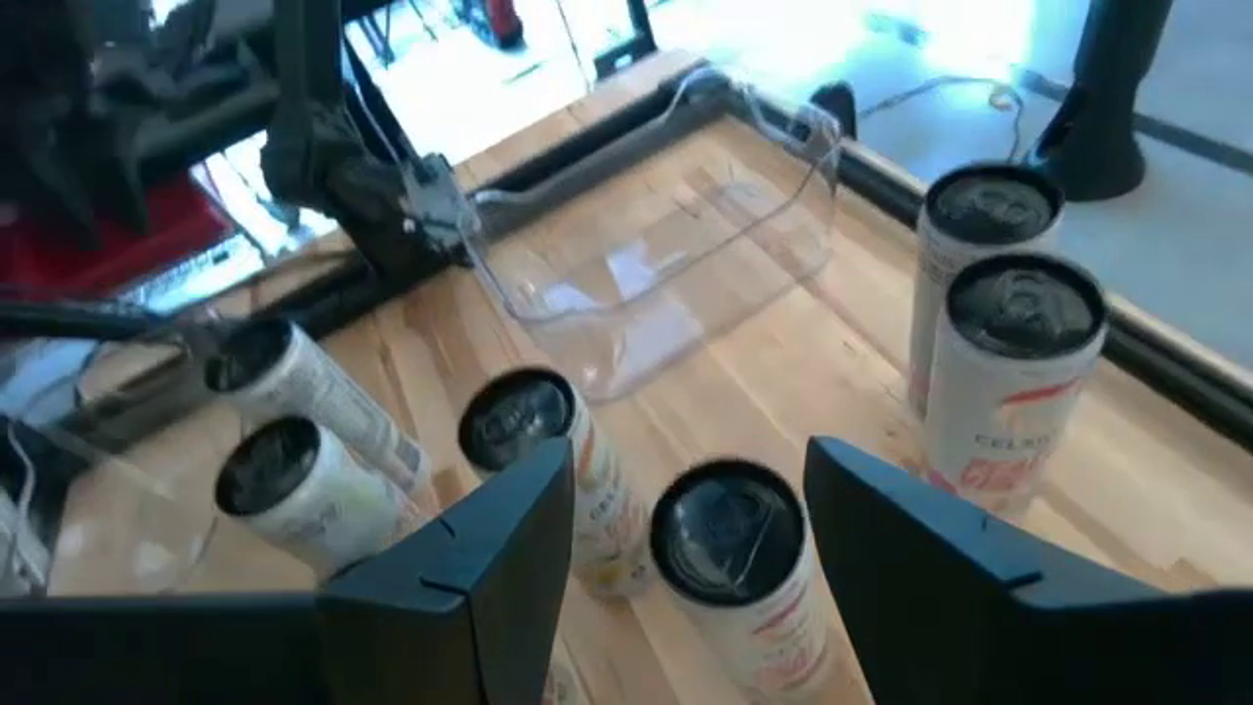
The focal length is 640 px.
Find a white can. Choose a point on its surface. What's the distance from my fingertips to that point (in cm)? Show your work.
Where the fingertips would meet: pixel (699, 460), depth ≈ 10.9 cm
White can: pixel (271, 371), depth ≈ 34.3 cm
Ahead = object depth − fingertip depth = 34.3 − 10.9 = 23.4 cm
Right of the fingertips ≈ -21.0 cm
Down from the fingertips ≈ -0.8 cm
Straight-line distance = √(ahead² + right² + down²) = √(23.4² + (-21.0)² + (-0.8)²) = 31.5 cm
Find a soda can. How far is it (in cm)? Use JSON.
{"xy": [529, 408], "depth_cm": 27.8}
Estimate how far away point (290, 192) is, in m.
0.517
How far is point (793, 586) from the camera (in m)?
0.211
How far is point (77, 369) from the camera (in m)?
0.694
